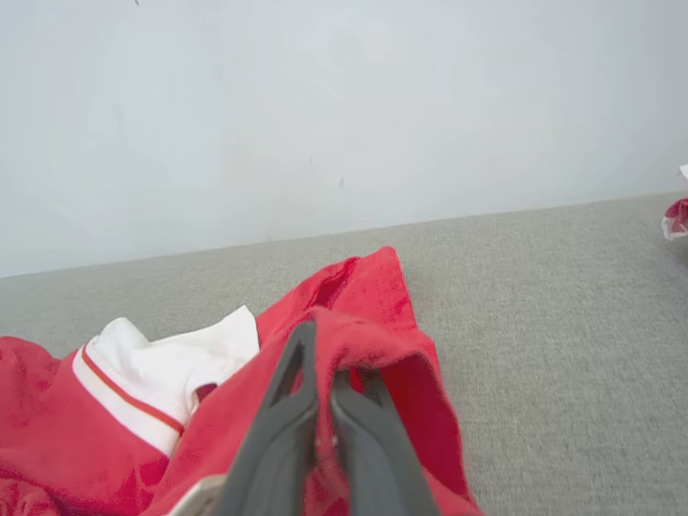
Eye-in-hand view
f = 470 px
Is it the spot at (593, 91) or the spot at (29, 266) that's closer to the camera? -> The spot at (593, 91)
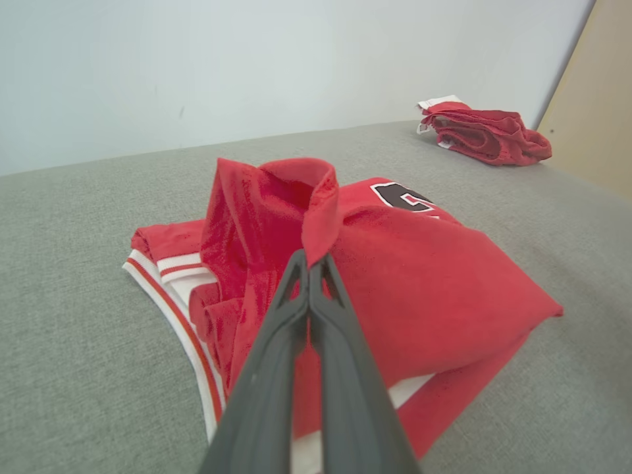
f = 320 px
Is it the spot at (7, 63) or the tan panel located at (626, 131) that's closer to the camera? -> The spot at (7, 63)
